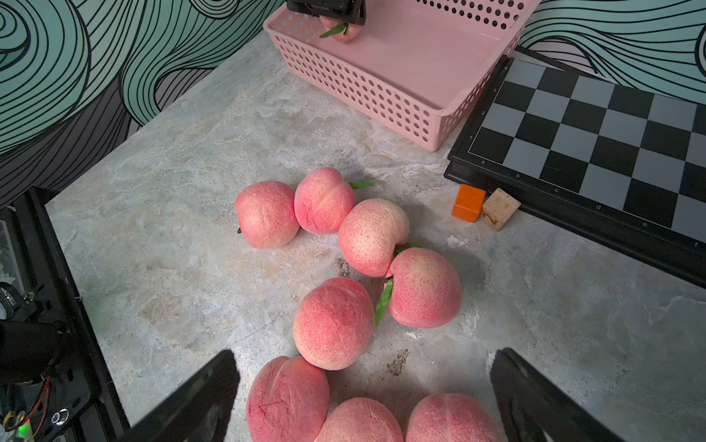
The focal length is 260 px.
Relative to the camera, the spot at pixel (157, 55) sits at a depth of 19.5 in.
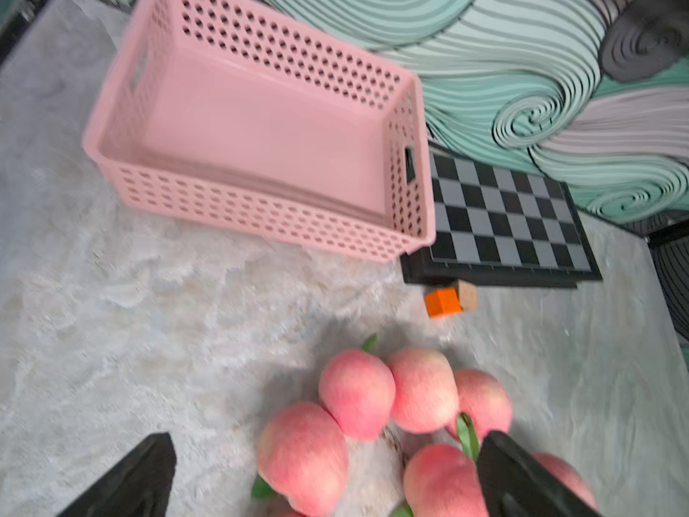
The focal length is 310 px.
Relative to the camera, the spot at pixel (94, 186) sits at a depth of 12.2 in.
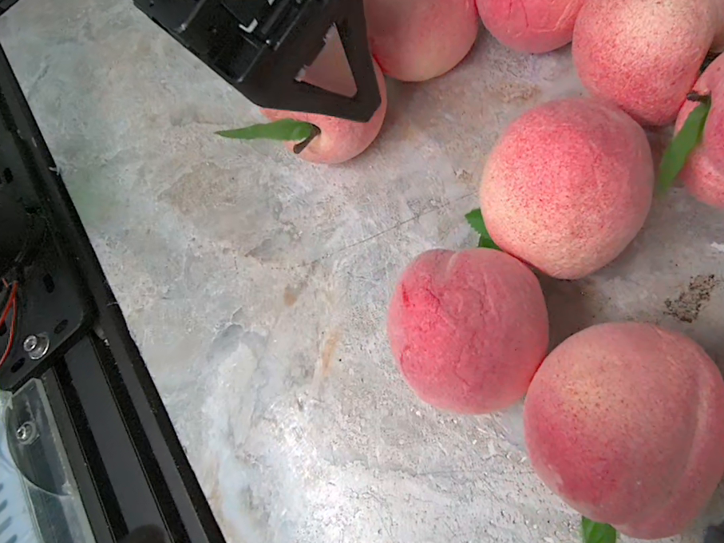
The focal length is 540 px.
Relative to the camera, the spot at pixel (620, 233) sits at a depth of 8.5 in.
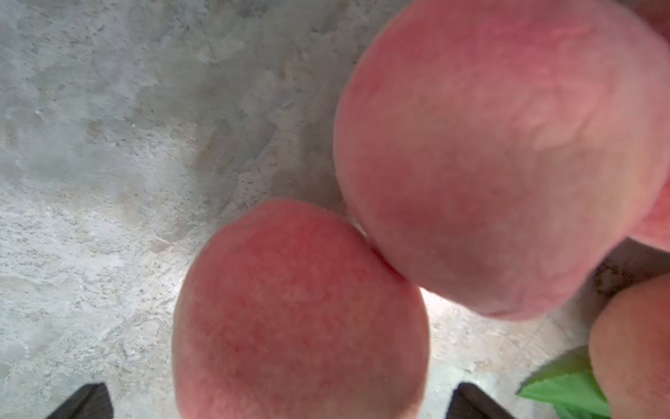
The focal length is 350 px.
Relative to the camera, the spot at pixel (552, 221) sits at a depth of 2.8 in.
